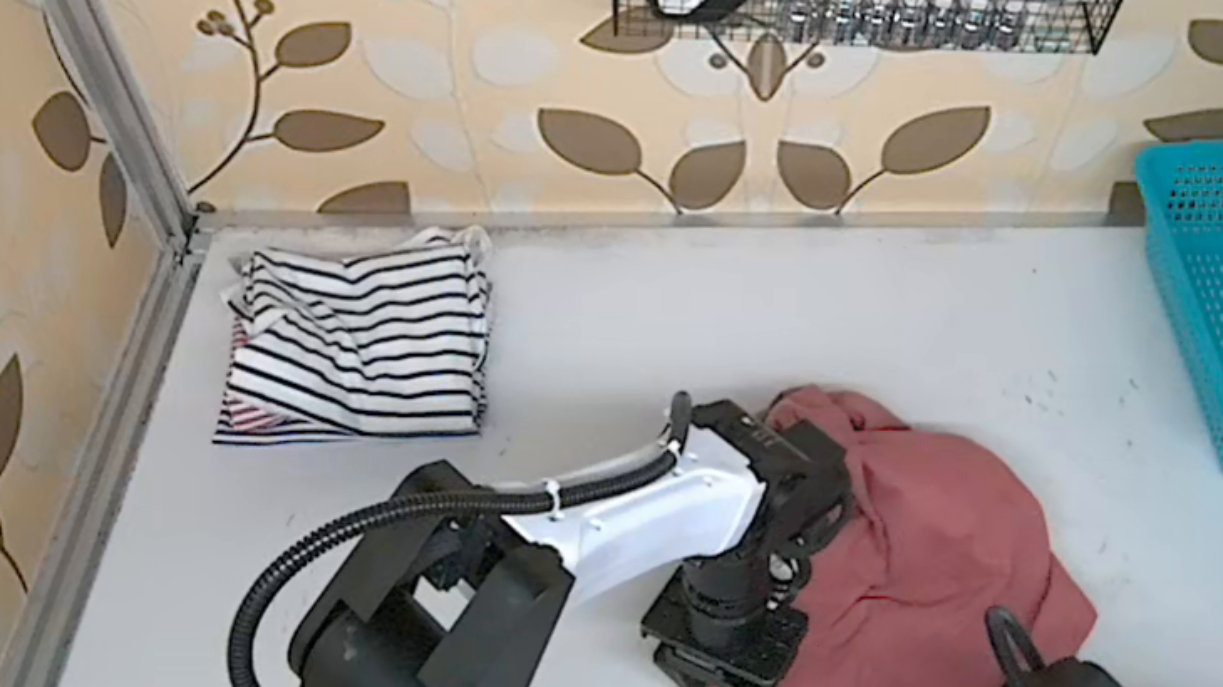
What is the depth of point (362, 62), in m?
1.119
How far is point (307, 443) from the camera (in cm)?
105.5
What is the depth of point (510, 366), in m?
1.159
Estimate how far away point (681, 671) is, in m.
0.838
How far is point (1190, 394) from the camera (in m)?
1.108
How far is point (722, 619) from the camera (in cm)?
80.2
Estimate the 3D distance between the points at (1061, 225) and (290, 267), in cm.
74.9
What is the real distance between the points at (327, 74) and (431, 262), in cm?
20.5
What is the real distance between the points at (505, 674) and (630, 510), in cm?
11.3
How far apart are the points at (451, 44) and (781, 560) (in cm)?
56.3
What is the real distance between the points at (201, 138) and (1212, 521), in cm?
99.2
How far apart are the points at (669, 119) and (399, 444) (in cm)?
39.3
